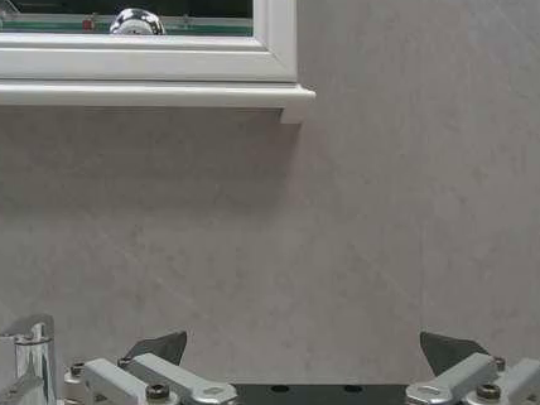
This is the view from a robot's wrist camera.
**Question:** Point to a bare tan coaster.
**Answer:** This photo doesn't show any bare tan coaster.

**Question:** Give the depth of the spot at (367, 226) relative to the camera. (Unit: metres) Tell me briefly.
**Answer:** Close to 0.670 meters.

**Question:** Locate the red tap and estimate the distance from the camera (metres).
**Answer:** I can't see the red tap here.

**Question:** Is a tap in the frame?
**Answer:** yes

